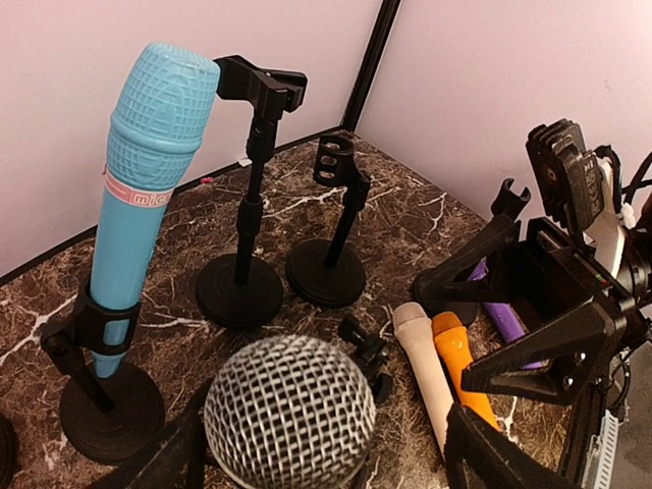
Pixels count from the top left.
(1) Would cropping away the left half of this picture keep the blue microphone in view?
Solution: no
(2) Which image half, right or left, should the arm drop a lid in so it shares a side with the blue microphone?
Solution: left
